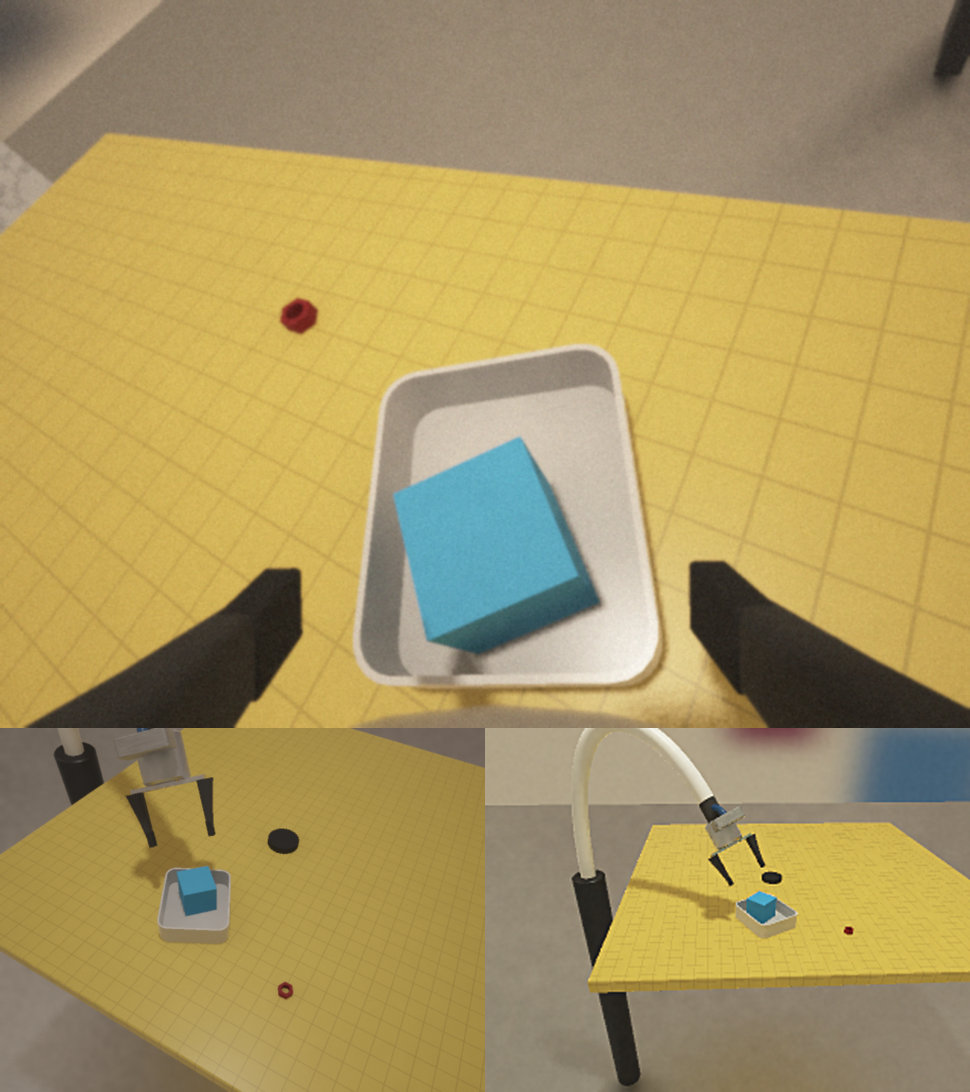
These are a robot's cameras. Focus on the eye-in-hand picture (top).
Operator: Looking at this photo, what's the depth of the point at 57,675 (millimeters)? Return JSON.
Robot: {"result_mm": 260}
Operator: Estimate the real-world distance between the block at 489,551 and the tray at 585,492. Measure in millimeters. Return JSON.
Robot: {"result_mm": 66}
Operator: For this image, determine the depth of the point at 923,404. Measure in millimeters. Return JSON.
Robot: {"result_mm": 205}
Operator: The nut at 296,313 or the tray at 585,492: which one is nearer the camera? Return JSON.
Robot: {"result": "tray"}
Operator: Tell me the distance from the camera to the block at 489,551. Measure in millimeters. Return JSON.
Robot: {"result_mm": 173}
